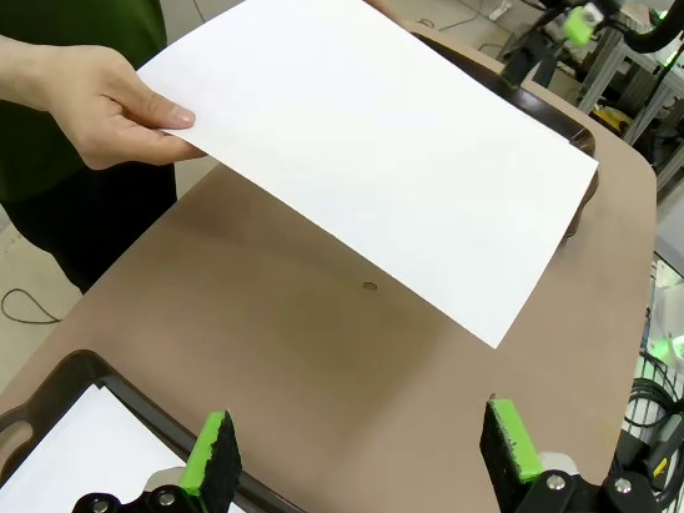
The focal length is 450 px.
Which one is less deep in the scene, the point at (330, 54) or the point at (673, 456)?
the point at (330, 54)
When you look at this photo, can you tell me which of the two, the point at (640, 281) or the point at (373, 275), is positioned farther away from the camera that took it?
the point at (640, 281)
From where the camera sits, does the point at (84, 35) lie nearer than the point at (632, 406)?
yes
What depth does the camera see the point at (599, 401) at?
around 463 millimetres
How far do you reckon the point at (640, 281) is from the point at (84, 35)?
around 812 millimetres
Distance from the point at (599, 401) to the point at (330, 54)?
around 479 millimetres
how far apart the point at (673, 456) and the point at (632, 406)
around 146 millimetres
